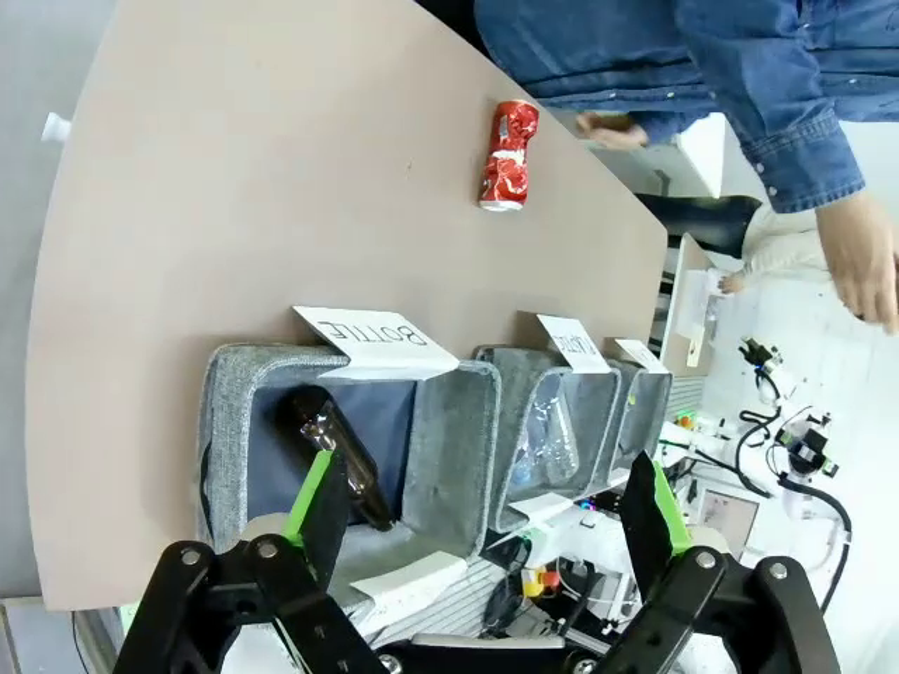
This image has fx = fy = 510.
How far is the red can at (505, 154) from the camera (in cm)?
60.2
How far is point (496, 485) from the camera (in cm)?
59.8
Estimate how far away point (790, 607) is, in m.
0.076
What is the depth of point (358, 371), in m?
0.402
